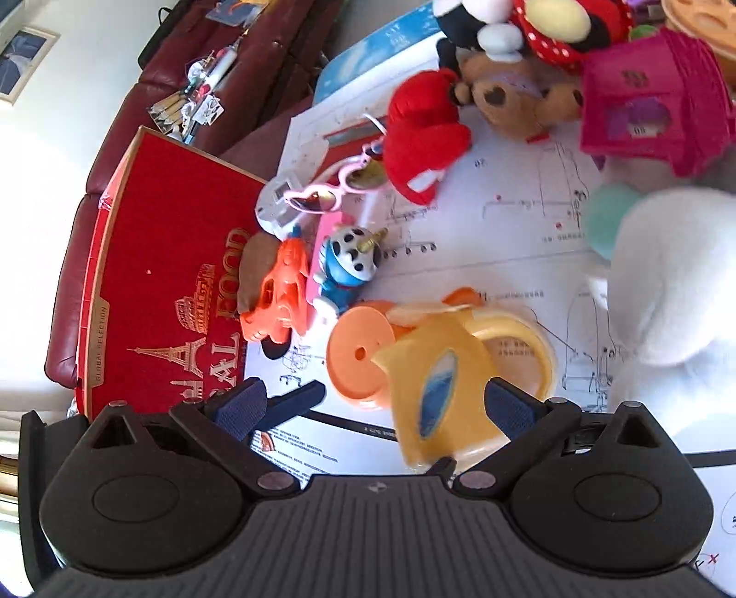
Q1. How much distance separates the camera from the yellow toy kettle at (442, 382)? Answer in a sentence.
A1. The camera is 186mm from the yellow toy kettle at (442, 382).

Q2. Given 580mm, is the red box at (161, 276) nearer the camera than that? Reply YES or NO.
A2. YES

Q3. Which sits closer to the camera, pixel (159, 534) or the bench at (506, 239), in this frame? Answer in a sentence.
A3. Pixel (159, 534) is closest.

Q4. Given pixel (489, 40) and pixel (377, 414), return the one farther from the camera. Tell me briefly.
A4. pixel (377, 414)

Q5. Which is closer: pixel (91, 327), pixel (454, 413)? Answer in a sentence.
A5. Pixel (454, 413) is nearer the lens.

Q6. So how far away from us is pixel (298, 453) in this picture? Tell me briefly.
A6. Roughly 318mm from the viewpoint.

